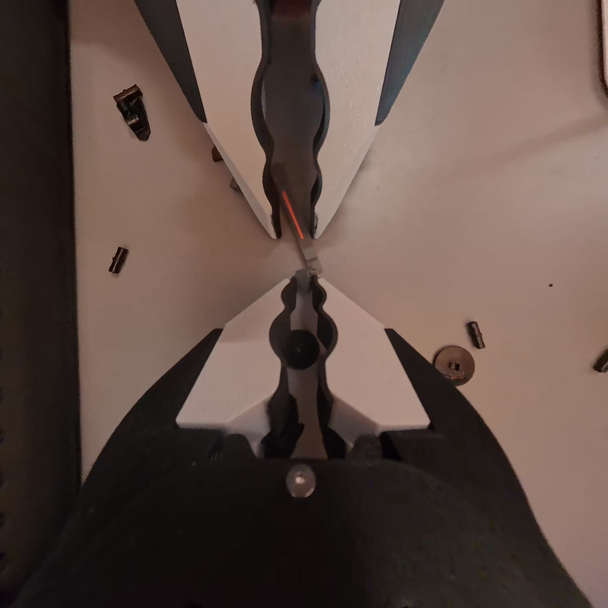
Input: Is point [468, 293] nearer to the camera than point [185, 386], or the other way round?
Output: point [185, 386]
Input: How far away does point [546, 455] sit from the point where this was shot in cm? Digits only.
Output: 15.2
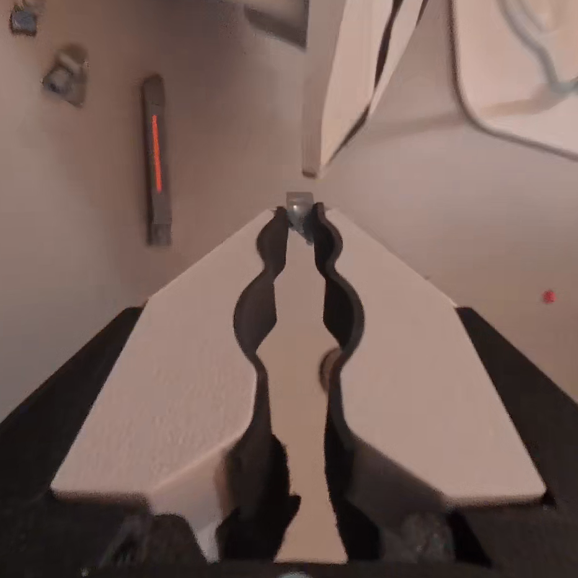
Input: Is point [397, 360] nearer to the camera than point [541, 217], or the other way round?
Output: point [397, 360]
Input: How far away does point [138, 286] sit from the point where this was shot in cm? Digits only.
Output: 19.3
